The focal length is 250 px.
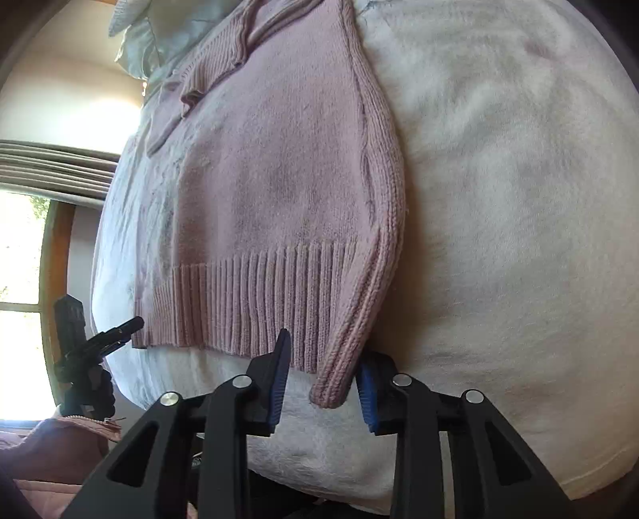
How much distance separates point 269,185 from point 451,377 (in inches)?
6.53

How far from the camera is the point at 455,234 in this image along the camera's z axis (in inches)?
4.01

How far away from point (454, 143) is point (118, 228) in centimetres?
67.9

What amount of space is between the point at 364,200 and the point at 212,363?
18.9 cm

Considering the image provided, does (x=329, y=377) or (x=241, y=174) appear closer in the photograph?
(x=329, y=377)

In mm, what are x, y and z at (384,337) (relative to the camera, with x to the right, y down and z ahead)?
(33, 33, 119)

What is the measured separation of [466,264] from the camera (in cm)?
9.9

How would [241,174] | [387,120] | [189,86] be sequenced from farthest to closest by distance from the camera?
[189,86] > [241,174] > [387,120]

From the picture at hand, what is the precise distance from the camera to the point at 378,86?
0.403ft

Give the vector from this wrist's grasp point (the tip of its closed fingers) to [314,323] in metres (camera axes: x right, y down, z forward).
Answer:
(-0.005, -0.008, 0.004)

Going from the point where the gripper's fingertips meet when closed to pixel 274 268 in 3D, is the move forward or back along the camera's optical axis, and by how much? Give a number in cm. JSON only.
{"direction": "forward", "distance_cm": 2.6}

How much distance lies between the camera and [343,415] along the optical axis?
12.9cm

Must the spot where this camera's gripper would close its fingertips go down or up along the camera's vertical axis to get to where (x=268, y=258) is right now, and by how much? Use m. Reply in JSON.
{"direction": "up", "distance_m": 0.045}

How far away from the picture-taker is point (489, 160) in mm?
91

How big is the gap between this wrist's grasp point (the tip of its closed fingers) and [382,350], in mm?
33

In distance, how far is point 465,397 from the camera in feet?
0.211

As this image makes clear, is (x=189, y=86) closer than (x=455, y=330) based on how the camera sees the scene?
No

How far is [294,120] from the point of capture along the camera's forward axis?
0.158 meters

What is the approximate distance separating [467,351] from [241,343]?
5.80 inches

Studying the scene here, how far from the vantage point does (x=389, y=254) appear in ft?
0.344

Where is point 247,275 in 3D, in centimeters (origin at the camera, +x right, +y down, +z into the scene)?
(-5.2, 0.3, 17.0)

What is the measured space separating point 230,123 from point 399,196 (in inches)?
7.61

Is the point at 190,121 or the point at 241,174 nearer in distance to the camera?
the point at 241,174

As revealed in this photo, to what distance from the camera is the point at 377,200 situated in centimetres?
11.4

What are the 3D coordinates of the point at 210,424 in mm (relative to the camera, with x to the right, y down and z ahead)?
(-31, 44, 55)

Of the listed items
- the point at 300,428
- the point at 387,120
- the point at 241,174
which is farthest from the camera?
the point at 241,174
